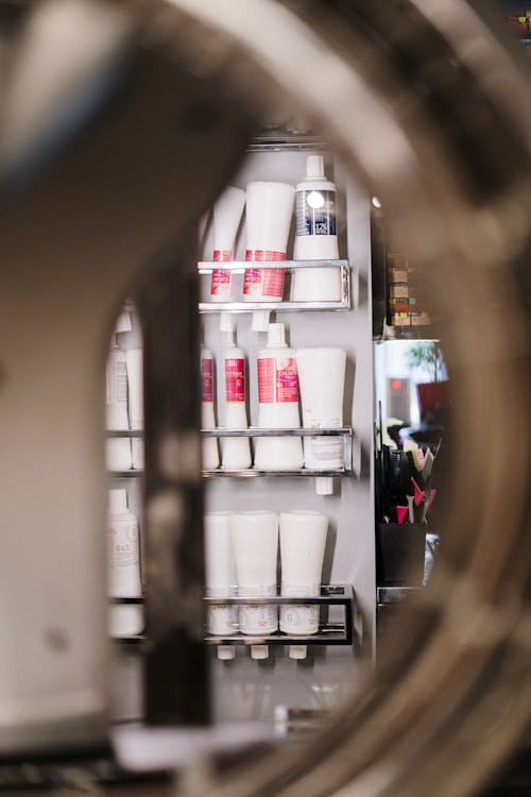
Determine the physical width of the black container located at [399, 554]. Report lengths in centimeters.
About 8.3 cm
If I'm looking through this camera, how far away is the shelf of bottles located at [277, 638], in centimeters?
About 224.3 cm
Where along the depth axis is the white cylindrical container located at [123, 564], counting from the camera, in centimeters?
About 217.7 cm
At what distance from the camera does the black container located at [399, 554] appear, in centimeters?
About 231.6 cm
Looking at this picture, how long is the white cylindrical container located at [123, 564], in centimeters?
About 24.4 cm
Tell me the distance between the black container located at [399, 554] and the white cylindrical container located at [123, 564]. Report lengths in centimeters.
About 49.4 cm
